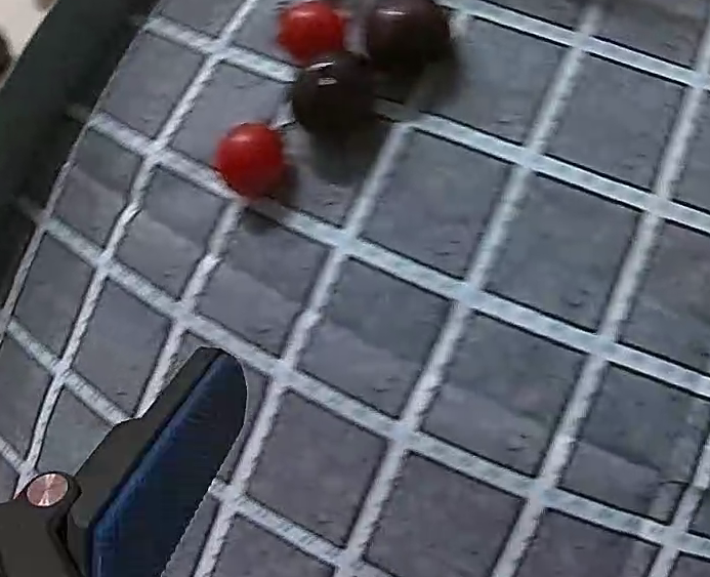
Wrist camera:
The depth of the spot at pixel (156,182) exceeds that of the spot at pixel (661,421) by 59 mm.
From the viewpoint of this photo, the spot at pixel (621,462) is 152 mm away.
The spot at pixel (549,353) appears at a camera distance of 163 mm.
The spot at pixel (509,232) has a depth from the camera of 171 mm.
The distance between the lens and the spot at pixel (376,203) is 185 mm.
